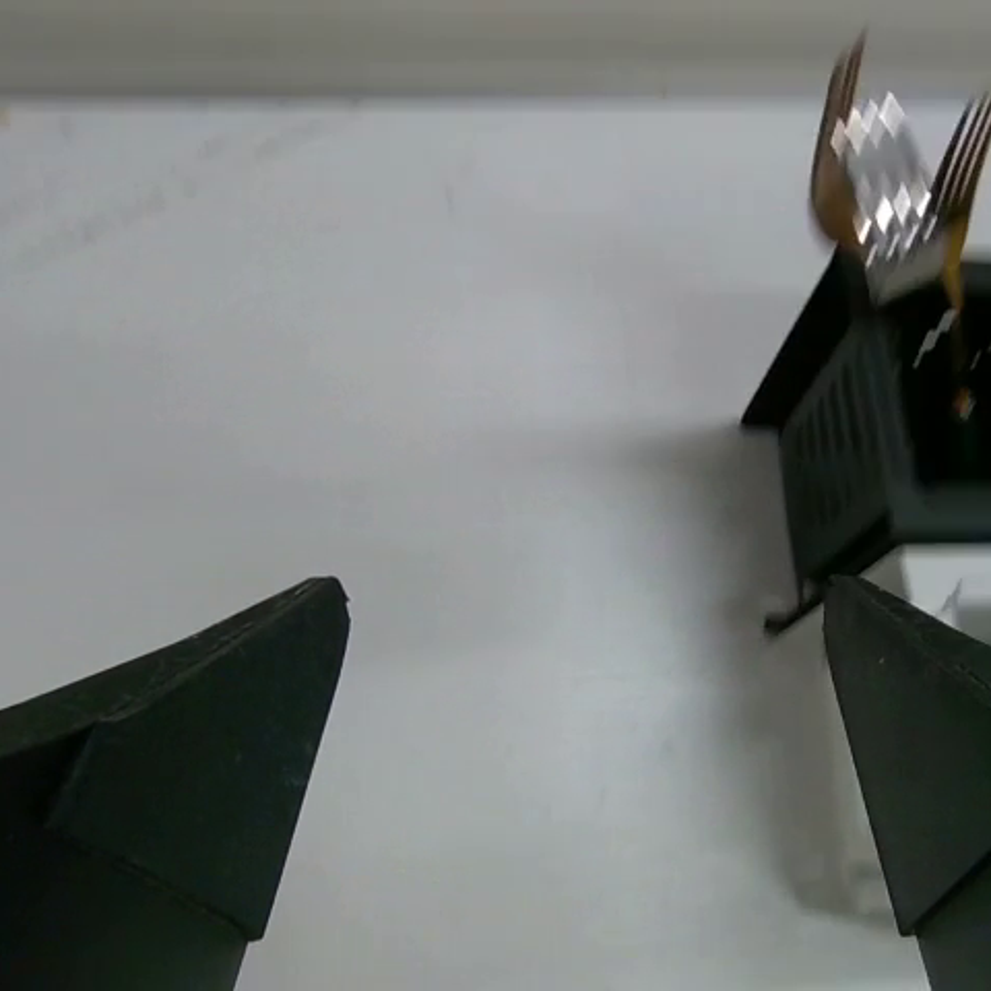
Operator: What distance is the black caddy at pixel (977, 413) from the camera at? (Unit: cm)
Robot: Maybe 30.3 centimeters.
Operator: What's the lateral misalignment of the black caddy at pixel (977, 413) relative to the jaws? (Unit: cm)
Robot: For the black caddy at pixel (977, 413): 14.4 centimeters to the right.
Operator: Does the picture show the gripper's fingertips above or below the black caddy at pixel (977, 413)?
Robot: In the picture, the gripper's fingertips are below the black caddy at pixel (977, 413).
